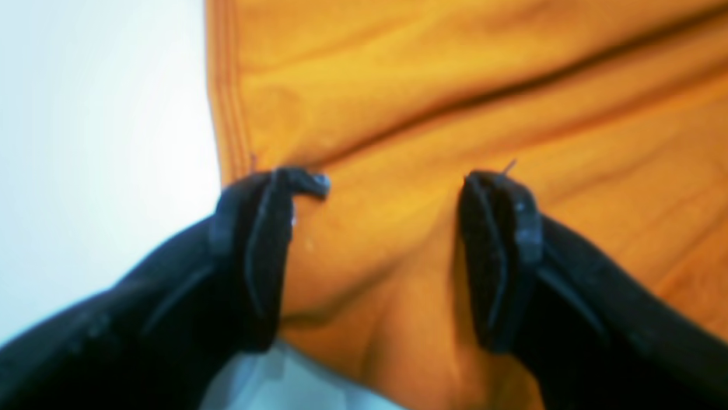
The camera depth at the shirt at (495, 62) is 5.1 inches.
The camera depth at point (460, 41) is 5.1 inches.
The camera depth at point (271, 99) is 4.8 inches.
The camera depth at point (492, 258) is 3.3 inches.
